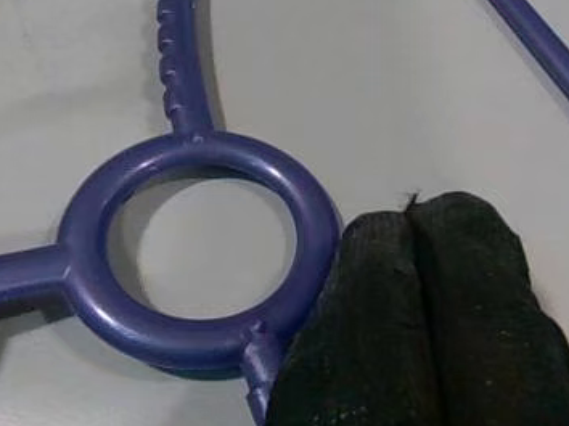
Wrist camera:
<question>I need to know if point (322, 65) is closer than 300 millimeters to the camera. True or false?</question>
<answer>True</answer>
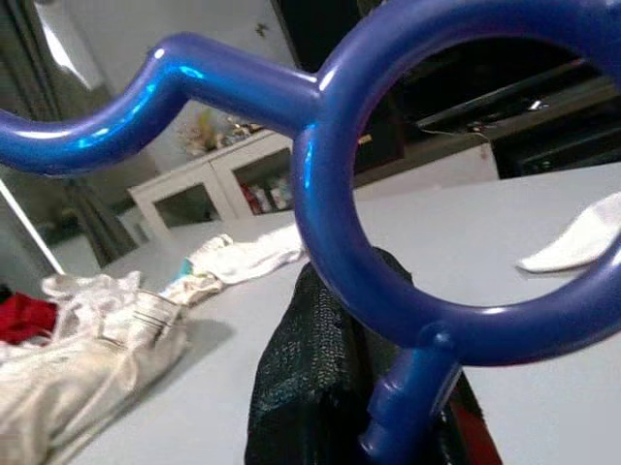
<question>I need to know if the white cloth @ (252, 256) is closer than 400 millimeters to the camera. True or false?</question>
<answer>False</answer>
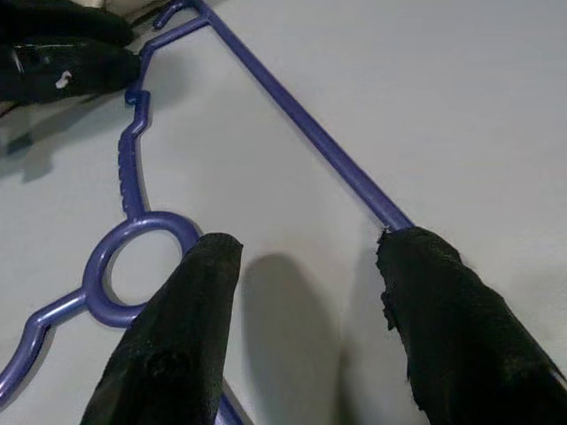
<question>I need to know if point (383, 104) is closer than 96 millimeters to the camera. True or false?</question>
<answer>False</answer>
